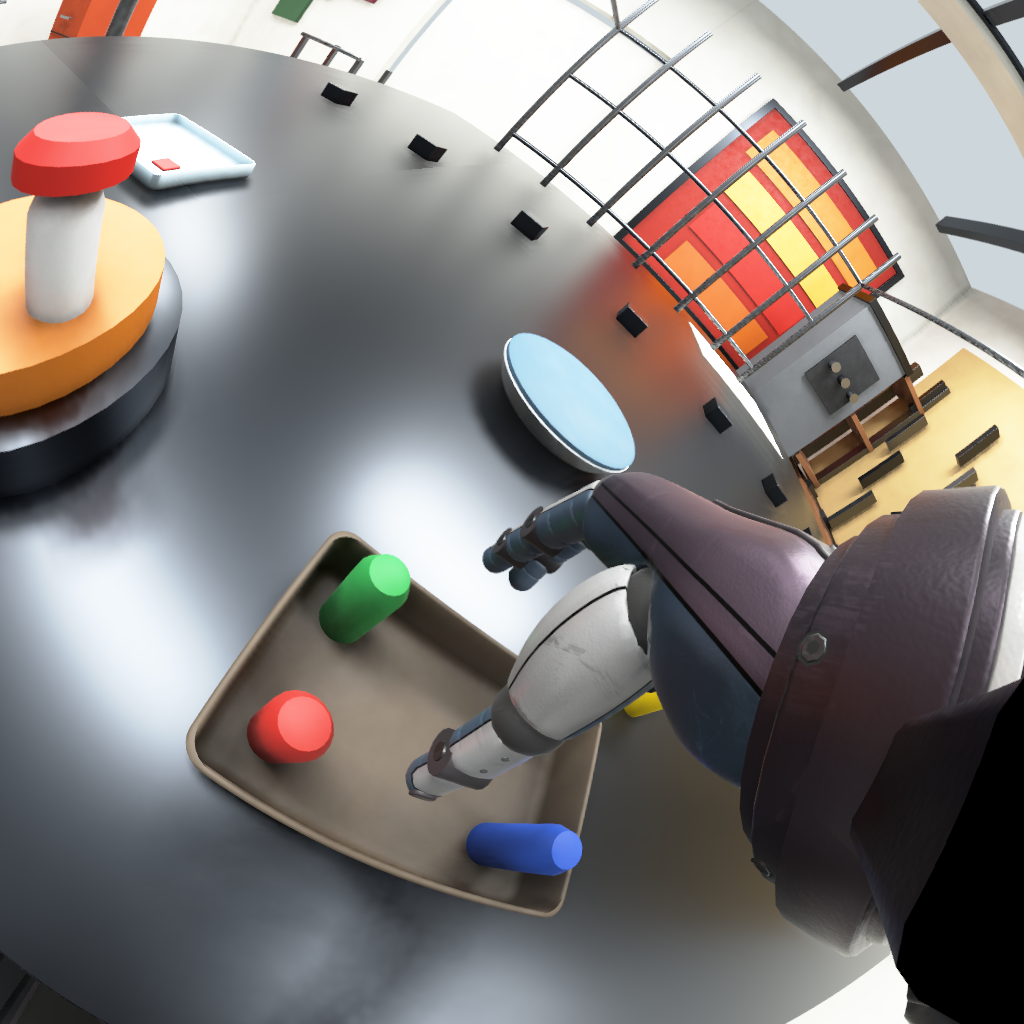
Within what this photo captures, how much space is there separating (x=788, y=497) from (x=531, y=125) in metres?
3.729

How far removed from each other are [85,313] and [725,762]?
0.759 feet

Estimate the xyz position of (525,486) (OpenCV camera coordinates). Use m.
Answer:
(0.010, -0.019, 0.328)

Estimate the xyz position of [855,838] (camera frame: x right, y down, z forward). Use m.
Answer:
(0.026, 0.025, 0.020)

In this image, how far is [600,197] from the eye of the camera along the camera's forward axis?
2.983 meters

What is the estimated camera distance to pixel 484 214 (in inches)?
27.71

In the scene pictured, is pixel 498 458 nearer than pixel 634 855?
No

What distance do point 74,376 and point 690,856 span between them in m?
0.442

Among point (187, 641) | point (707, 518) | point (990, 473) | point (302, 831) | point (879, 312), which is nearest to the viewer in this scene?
point (707, 518)

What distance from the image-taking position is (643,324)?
843mm

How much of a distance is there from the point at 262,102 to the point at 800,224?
12.823ft

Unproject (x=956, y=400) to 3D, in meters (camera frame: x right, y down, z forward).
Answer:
(3.003, -0.753, 1.839)

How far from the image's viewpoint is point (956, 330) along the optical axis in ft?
2.809

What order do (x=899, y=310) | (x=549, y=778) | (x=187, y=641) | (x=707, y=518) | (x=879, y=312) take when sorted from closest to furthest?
(x=707, y=518) → (x=187, y=641) → (x=549, y=778) → (x=879, y=312) → (x=899, y=310)

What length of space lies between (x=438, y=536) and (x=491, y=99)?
4418 mm

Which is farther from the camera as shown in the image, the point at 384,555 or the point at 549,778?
the point at 549,778

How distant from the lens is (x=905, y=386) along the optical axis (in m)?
2.088

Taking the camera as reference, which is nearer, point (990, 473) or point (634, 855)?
point (634, 855)

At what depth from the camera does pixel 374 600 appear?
5.72 inches

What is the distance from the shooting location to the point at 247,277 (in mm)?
246

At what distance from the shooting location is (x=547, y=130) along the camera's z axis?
9.259 feet

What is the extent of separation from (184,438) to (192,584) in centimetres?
7.5

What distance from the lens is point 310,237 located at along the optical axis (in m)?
0.318
